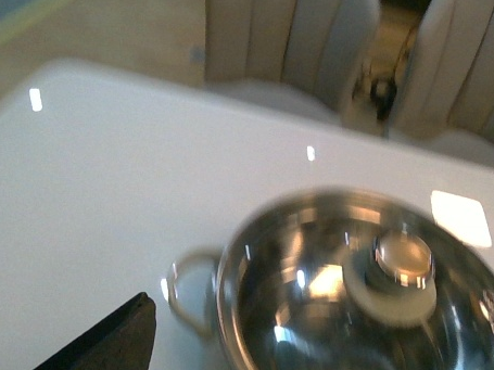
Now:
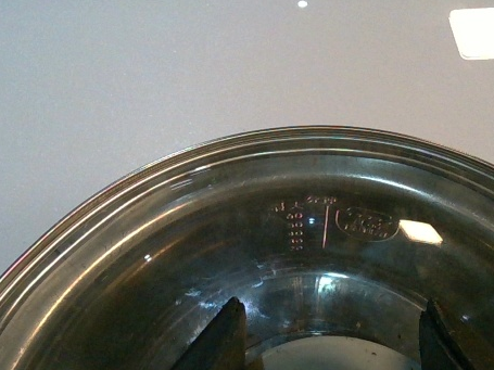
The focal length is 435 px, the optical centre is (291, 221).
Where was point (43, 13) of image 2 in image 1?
[200, 112]
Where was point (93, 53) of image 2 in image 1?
[228, 142]
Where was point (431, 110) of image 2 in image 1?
hidden
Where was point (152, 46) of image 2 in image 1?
[263, 147]
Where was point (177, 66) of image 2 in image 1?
[276, 162]
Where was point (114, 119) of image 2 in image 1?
[237, 180]
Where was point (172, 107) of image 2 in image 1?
[271, 183]
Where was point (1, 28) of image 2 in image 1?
[174, 114]
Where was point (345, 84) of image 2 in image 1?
hidden
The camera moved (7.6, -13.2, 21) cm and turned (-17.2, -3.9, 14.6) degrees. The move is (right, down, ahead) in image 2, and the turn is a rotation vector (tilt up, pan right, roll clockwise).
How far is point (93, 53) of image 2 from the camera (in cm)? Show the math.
Match in image 1: (228, 142)
Lens distortion: small
Corrected for the turn = (228, 142) rotated by (17.2, 3.9, -14.6) degrees = (216, 15)
Parallax in x = 216 - 93 = 123 px
Pixels from centre = 216 - 291 = -75 px
Depth = (focal length * move right - pixels from centre * move ahead) / parallax = (435 * 7.6 - (-75) * 21) / 123 = (3306 - (-1575)) / 123 = 4881 / 123 = 39.7 cm
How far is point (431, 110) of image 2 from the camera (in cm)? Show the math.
Match in image 1: hidden, so can't triangulate
Depth by eye ≈ 35.9 cm
